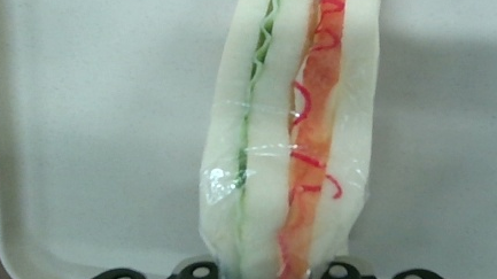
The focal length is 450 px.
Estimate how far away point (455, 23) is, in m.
0.182
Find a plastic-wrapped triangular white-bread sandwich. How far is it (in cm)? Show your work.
Location: (288, 140)
Opposite edges: (205, 150), (367, 164)
Apparent size = √((367 − 205)² + (164 − 150)²) = 163 px
Real size ≈ 4.4 cm
Depth = focal length × real size / apparent size = 450 × 4.4 / 163 = 12.1 cm
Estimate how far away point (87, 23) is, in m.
0.190
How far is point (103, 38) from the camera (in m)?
0.191
